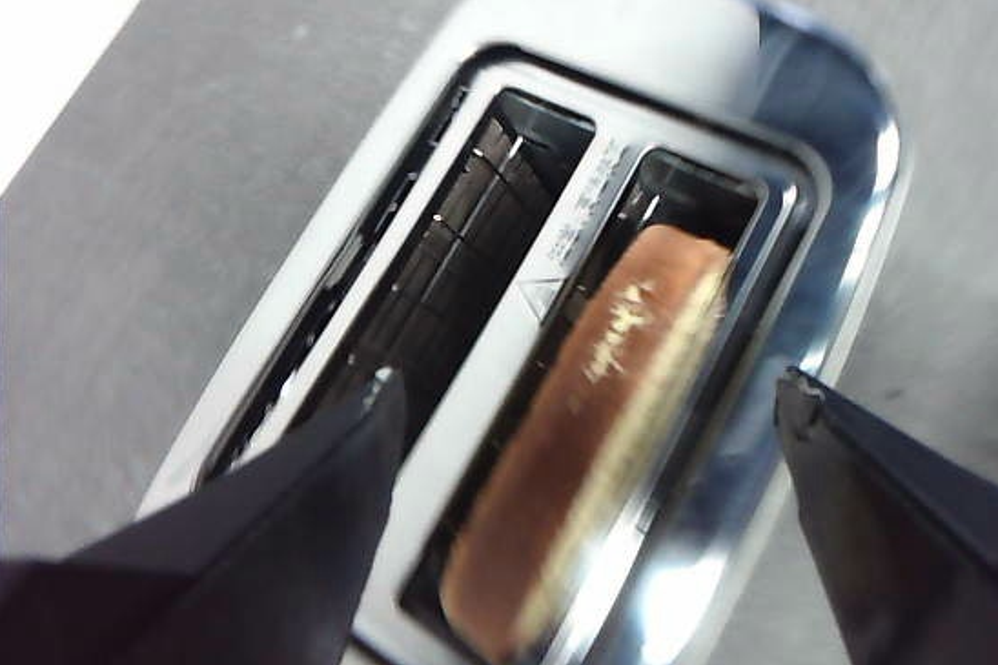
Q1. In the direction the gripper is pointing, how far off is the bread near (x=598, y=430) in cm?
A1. Around 3.4 cm forward.

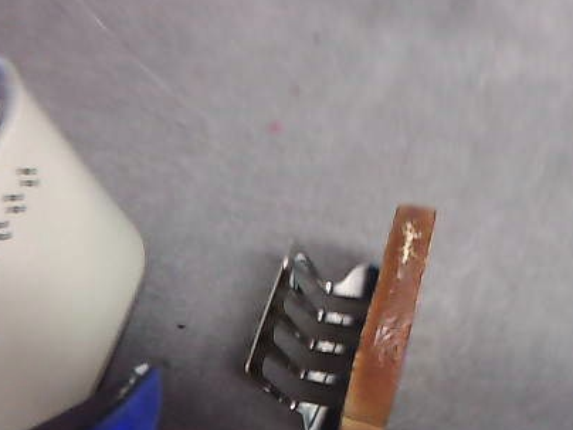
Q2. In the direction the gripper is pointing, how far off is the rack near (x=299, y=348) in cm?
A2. Around 23.6 cm forward.

